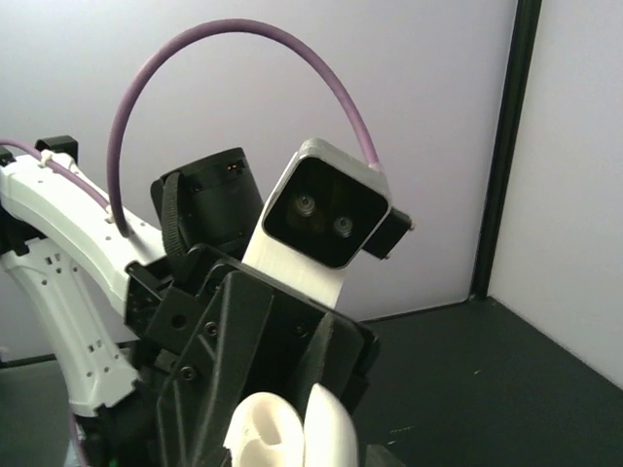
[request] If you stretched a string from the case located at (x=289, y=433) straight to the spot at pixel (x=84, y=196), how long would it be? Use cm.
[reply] 30.9
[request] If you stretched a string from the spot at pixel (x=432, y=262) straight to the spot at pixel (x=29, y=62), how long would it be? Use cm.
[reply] 82.8
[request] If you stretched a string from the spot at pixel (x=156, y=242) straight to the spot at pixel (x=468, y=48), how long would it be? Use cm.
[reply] 71.6
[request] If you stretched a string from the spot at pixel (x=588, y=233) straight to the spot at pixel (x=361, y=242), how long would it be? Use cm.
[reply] 71.4
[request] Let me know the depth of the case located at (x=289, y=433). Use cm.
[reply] 11.4
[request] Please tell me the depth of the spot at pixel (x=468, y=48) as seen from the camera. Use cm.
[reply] 79.3
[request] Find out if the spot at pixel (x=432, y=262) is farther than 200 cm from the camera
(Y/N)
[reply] N
